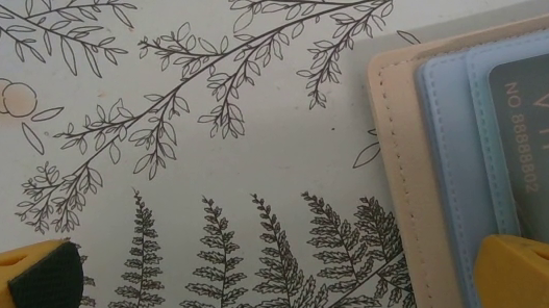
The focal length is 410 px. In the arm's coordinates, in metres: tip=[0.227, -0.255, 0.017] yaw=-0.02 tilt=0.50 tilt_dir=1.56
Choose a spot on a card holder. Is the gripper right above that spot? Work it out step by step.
Card holder: at (399, 110)
Where the gripper would land: (277, 244)
Error right in the image: about 0.031 m
Error up in the image: about 0.034 m
Image right, in the arm's axes = (cos(yaw), sin(yaw)) = (cos(-0.02), sin(-0.02)) = (1.000, -0.020)
Image up, in the arm's axes = (-sin(yaw), cos(yaw)) = (0.020, 1.000)
Move = error right * image right + error up * image up = 0.031 * (1.000, -0.020) + 0.034 * (0.020, 1.000) = (0.032, 0.033) m
New position = tip + move = (0.227, -0.255) + (0.032, 0.033) = (0.259, -0.222) m
Distance to move = sqrt(0.032^2 + 0.033^2) = 0.046 m
Lined up (within 0.02 m)? 0.046 >= 0.02, so no
